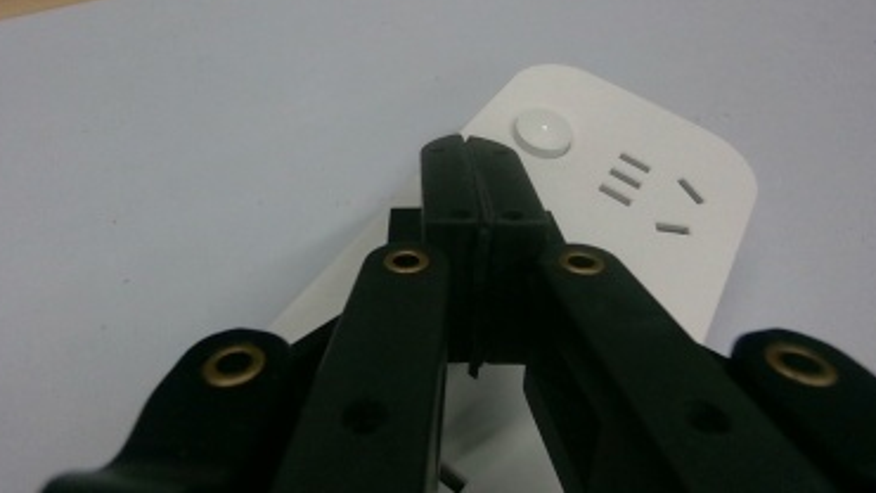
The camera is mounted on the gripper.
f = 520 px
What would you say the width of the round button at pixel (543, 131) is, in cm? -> Around 1.5 cm
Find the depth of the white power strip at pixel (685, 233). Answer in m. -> Around 0.117 m
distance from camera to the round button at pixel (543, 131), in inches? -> Around 5.0 in
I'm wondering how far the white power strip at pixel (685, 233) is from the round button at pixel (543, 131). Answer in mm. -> Around 40 mm
